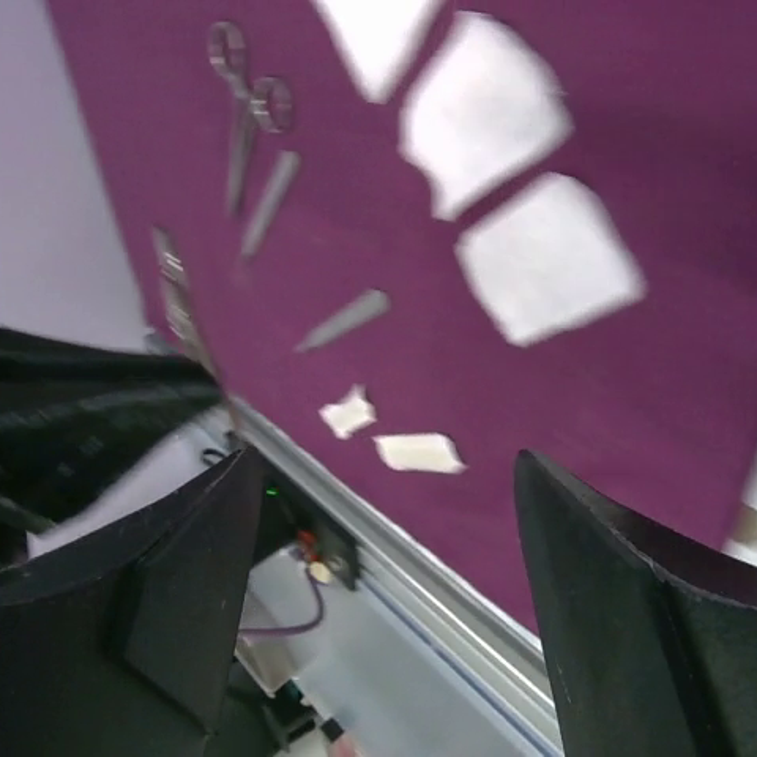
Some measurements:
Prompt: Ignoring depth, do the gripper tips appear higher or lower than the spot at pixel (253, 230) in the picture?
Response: lower

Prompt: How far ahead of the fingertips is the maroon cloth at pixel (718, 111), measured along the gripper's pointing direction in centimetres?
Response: 7 cm

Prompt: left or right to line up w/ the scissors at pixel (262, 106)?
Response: left

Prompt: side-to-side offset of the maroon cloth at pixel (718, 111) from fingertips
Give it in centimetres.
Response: right by 9 cm

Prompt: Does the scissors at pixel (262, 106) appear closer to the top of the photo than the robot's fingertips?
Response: yes

